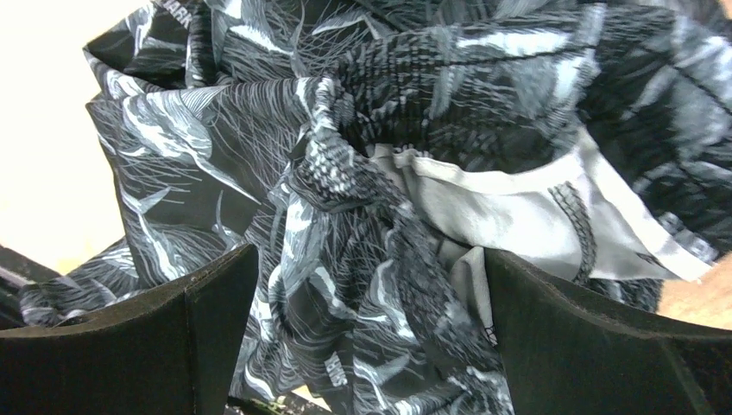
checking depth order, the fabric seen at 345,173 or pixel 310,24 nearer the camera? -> That would be the fabric seen at 345,173.
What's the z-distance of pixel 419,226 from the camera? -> About 14.1 cm.
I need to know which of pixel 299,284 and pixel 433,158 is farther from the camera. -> Pixel 299,284 is deeper.
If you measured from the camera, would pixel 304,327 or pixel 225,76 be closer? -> Pixel 304,327 is closer.
